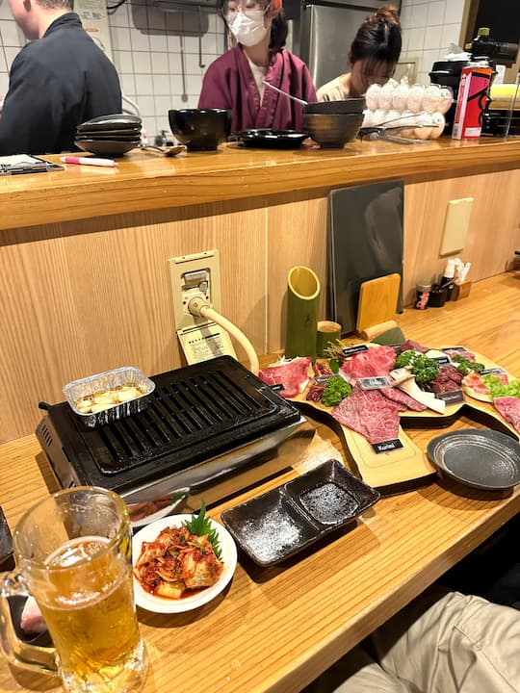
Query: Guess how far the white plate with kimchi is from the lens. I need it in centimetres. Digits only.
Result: 78.6
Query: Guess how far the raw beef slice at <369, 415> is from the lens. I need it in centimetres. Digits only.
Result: 102.5
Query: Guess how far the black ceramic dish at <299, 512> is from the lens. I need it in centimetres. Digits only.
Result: 89.2
